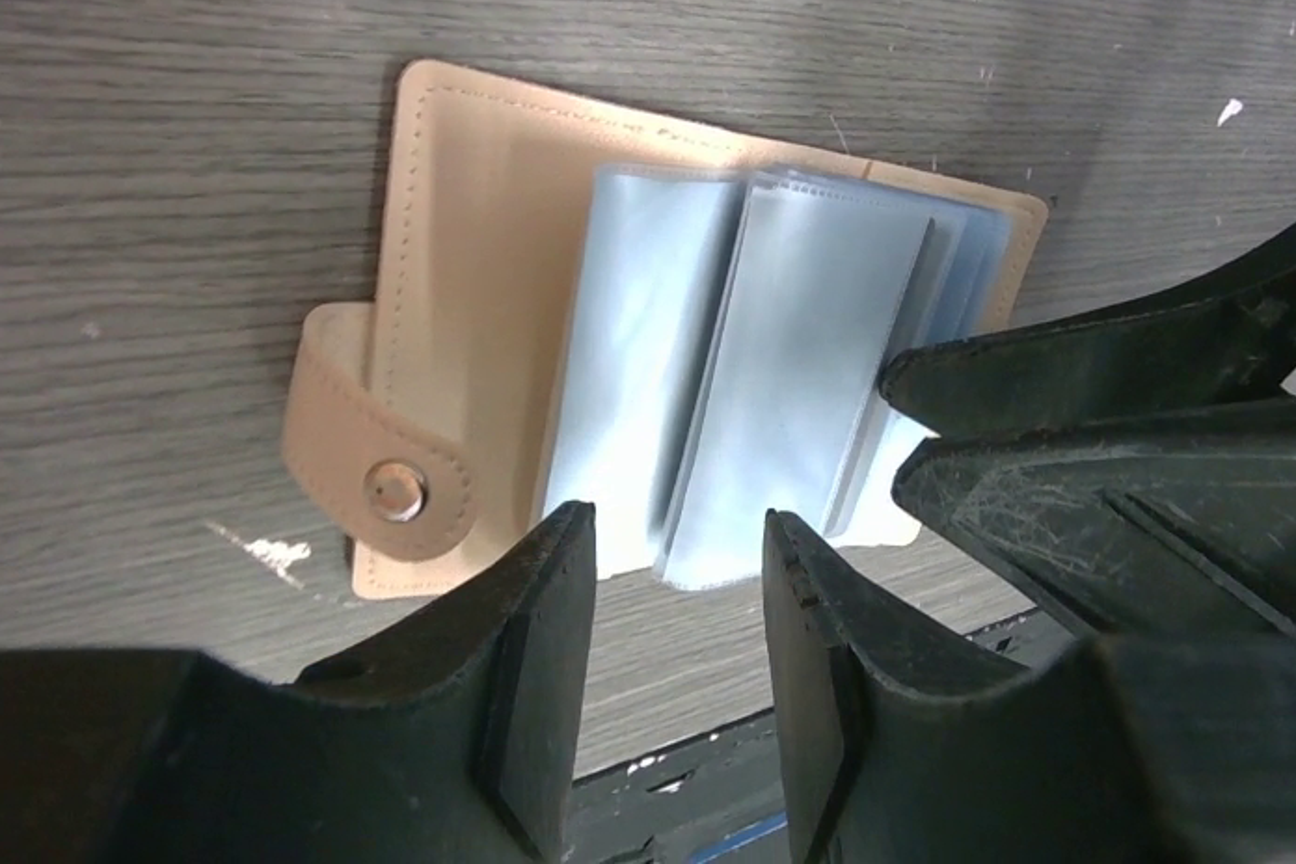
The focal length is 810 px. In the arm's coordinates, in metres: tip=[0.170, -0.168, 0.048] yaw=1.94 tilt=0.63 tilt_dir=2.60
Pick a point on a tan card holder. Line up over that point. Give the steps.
Tan card holder: at (406, 351)
Where the gripper would land: (605, 446)
Error right in the picture: about -0.035 m
Error up in the picture: about 0.028 m
Picture right, in the arm's axes = (cos(yaw), sin(yaw)) = (cos(1.94), sin(1.94)) = (-0.361, 0.933)
Picture up, in the arm's axes = (-sin(yaw), cos(yaw)) = (-0.933, -0.361)
Move = error right * picture right + error up * picture up = -0.035 * (-0.361, 0.933) + 0.028 * (-0.933, -0.361) = (-0.013, -0.043) m
Target = tip + move = (0.170, -0.168) + (-0.013, -0.043) = (0.157, -0.211) m
Distance to move = sqrt((-0.013)^2 + (-0.043)^2) = 0.045 m
Already lined up (within 0.02 m)? 0.045 >= 0.02, so no
